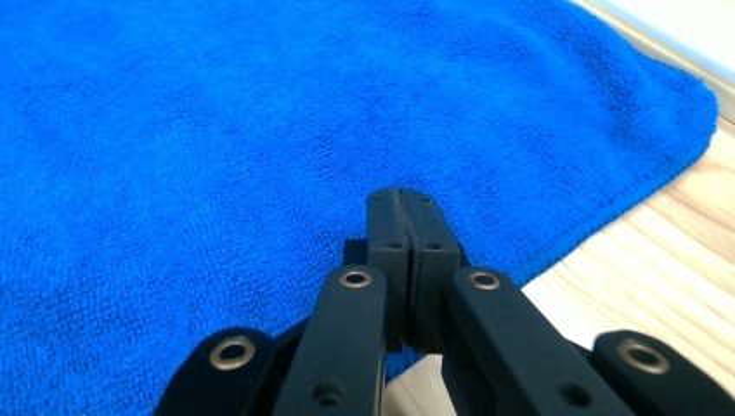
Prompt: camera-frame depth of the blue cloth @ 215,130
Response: 0.125 m

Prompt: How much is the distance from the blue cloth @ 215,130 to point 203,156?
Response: 0.012 m

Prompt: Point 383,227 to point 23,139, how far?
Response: 0.126 m

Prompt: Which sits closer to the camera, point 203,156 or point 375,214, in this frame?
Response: Point 375,214

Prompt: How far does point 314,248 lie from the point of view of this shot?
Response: 0.098 m

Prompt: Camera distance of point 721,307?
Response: 0.107 m

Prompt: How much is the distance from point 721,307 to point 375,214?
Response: 0.105 m

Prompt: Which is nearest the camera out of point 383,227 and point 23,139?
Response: Point 383,227

